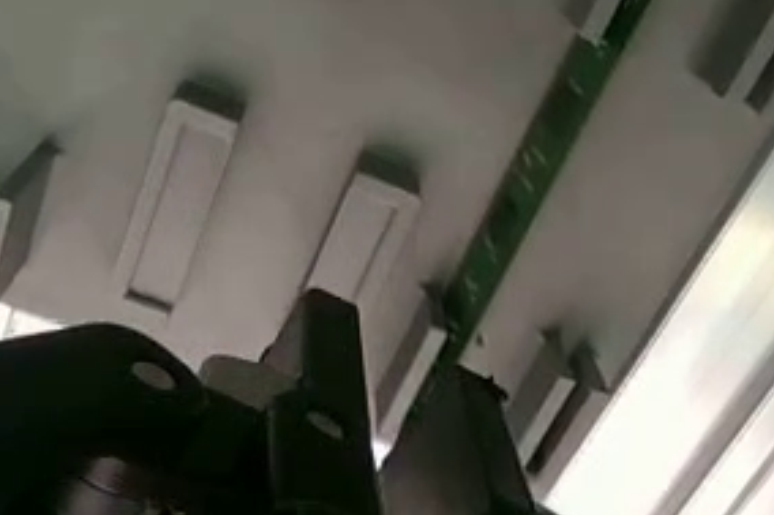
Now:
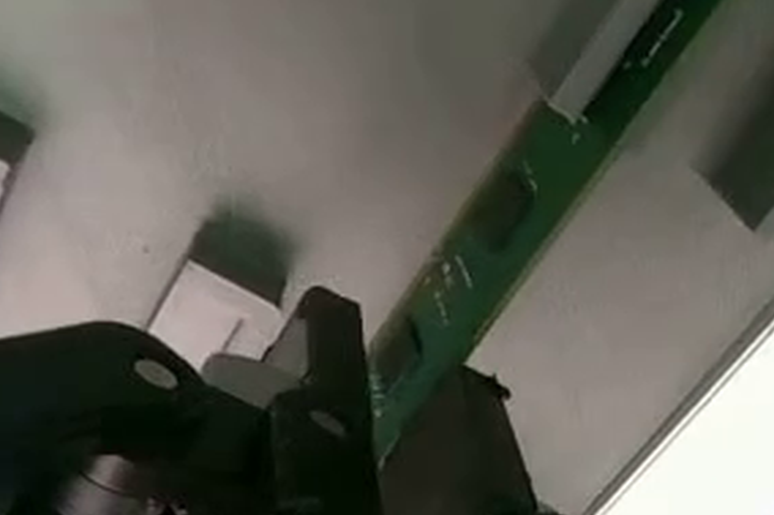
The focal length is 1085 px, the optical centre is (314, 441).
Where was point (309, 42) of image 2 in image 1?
[420, 20]
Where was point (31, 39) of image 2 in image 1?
[242, 44]
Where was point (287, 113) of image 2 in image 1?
[410, 68]
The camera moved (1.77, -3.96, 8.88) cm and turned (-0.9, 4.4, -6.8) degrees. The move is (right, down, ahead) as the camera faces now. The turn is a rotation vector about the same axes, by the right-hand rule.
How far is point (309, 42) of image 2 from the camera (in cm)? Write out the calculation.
In image 1: (420, 20)
Lens distortion: small
Corrected for the turn = (420, 20) rotated by (0.9, -4.4, 6.8) degrees = (387, 14)
Parallax in x = 387 - 309 = 78 px
Pixels from centre = 387 - 314 = 73 px
Depth = (focal length · move right - pixels from centre · move ahead) / parallax = (1085 · 1.77 - 73 · 8.88) / 78 = (1920.45 - 648.24) / 78 = 1272.21 / 78 = 16.3 cm
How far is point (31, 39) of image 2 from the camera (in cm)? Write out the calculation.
In image 1: (242, 44)
Lens distortion: small
Corrected for the turn = (242, 44) rotated by (0.9, -4.4, 6.8) degrees = (207, 11)
Parallax in x = 207 - 31 = 176 px
Pixels from centre = 207 - 314 = -107 px
Depth = (focal length · move right - pixels from centre · move ahead) / parallax = (1085 · 1.77 - (-107) · 8.88) / 176 = (1920.45 - (-950.16)) / 176 = 2870.61 / 176 = 16.3 cm
